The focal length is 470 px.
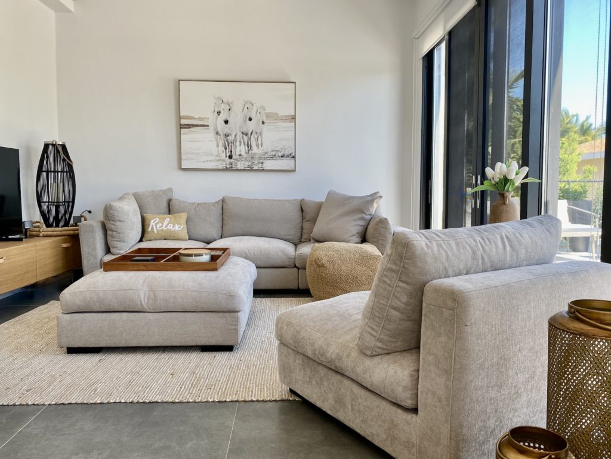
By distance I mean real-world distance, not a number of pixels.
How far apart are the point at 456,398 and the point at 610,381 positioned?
405 millimetres

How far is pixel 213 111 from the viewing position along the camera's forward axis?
16.5ft

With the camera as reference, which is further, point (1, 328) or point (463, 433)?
point (1, 328)

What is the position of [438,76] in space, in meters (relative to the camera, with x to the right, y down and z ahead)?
(1.35, -1.55, 4.72)

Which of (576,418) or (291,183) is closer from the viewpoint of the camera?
(576,418)

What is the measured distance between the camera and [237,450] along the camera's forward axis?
1667mm

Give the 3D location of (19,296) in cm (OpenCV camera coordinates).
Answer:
(-247, 58, 402)

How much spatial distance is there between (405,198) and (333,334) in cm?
371

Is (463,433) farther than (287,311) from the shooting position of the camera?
No

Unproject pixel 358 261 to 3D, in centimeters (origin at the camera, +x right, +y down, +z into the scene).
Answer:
(40, 24, 353)

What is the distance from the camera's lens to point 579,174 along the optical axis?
2393 millimetres

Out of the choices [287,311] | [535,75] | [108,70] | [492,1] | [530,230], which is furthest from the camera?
[108,70]

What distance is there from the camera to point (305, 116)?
5141 mm

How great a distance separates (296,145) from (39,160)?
8.39 feet

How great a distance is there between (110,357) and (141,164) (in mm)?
2964

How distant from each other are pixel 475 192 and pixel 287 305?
5.53 ft

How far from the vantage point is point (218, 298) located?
2.61 metres

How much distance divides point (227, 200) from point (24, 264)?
1886 millimetres

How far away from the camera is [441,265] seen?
143 centimetres

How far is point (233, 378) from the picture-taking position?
2.29 meters

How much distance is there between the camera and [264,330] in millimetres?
3055

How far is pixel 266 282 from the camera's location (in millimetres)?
4121

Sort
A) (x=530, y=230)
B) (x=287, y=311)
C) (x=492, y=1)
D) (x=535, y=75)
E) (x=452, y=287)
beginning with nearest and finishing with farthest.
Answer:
(x=452, y=287), (x=530, y=230), (x=287, y=311), (x=535, y=75), (x=492, y=1)
